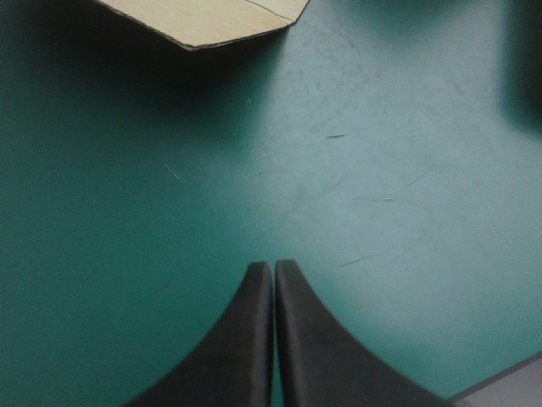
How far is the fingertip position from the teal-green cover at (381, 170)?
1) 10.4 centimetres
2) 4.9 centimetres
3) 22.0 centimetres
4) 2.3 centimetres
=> 1)
